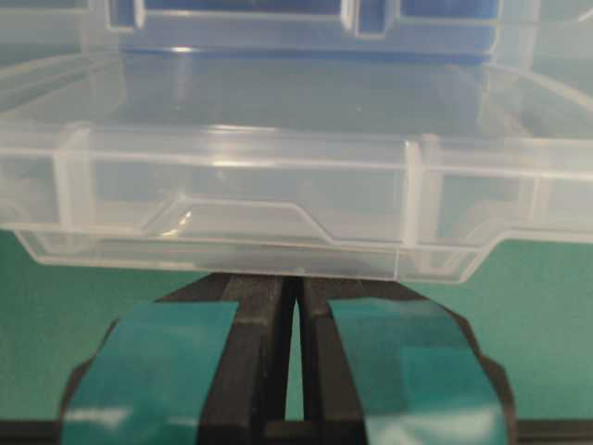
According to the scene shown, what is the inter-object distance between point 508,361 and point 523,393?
0.022m

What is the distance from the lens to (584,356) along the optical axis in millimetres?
295

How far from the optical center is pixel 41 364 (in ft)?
1.062

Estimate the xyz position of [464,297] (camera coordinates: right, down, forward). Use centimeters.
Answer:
(8.8, 3.8, 29.0)

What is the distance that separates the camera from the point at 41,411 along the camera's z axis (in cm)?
33.3

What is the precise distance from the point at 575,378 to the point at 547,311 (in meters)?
0.043

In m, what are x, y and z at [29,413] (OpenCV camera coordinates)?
(-0.146, 0.111, 0.334)

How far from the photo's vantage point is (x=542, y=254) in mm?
279

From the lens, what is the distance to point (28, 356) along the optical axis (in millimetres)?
322

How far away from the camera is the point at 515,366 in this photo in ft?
0.984

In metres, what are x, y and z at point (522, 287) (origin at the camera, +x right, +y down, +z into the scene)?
(0.115, 0.034, 0.286)

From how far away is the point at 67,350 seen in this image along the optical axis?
1.048 feet

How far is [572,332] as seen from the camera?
291mm

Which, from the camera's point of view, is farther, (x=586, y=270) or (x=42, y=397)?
(x=42, y=397)

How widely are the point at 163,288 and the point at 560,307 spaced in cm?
19.6

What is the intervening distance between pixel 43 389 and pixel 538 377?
0.877 feet

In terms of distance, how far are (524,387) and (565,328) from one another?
38 millimetres

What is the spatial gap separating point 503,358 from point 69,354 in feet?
0.751

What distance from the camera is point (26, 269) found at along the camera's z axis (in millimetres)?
305
